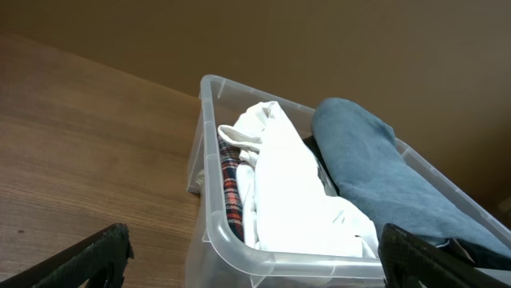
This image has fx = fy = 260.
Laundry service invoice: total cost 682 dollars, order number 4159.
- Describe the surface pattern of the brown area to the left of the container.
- Wood grain
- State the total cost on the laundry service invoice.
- 682 dollars
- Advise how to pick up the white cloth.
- Pinch a raised fold and lift gently
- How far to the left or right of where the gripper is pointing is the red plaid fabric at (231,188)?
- Left: 2.2 centimeters
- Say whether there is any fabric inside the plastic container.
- Yes, there is fabric inside the plastic container.
